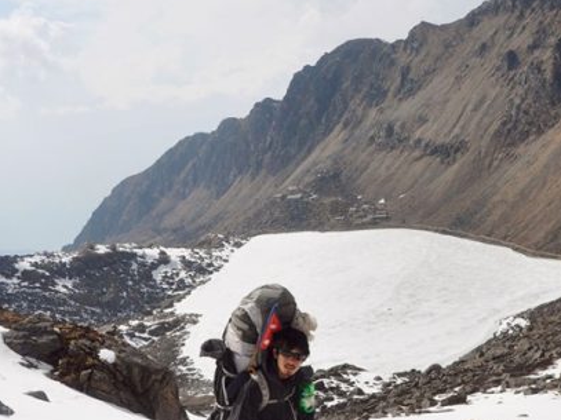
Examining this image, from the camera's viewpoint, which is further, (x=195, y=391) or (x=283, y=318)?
(x=195, y=391)

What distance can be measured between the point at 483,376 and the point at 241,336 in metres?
28.0

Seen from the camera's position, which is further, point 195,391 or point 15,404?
point 195,391

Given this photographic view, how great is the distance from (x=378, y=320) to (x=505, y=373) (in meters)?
27.7

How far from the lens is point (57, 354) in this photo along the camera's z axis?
846 inches

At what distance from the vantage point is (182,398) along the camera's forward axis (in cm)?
4700

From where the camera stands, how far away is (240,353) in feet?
24.0

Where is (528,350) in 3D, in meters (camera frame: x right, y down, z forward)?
(13.60, 7.71, 35.71)

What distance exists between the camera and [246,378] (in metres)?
7.28

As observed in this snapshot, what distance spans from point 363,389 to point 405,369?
18.7ft

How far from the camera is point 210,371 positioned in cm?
5519

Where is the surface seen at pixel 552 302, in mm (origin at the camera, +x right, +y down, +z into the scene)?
(23166, 7907, 55271)

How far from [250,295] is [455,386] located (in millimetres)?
27392

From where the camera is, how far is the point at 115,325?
266 feet

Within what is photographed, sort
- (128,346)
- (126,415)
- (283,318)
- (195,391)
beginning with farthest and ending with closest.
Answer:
(195,391) → (128,346) → (126,415) → (283,318)

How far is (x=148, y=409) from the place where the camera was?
21516mm

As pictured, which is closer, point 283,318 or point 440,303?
point 283,318

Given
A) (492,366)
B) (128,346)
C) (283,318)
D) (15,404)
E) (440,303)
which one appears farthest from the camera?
(440,303)

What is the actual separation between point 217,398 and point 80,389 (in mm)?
14239

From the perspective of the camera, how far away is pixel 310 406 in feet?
24.8

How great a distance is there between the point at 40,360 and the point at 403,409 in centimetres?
1537

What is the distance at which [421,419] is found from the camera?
2441cm

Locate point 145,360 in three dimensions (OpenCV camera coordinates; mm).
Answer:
(-4342, 4902, 22784)
